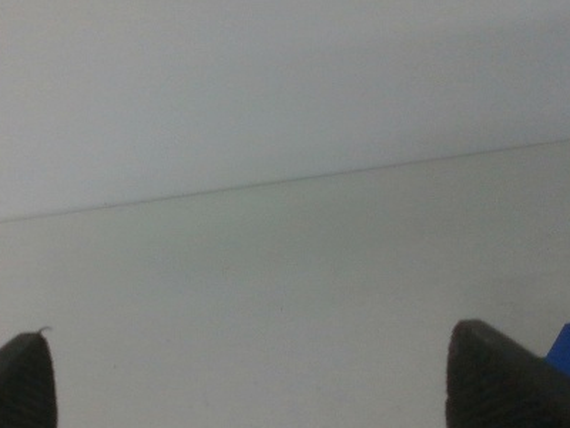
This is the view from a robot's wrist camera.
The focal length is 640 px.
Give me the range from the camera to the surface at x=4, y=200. ~0.671 m
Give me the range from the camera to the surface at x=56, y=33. ~0.546 m
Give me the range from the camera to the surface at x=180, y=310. ~0.619 m
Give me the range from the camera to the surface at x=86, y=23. ~0.546 m
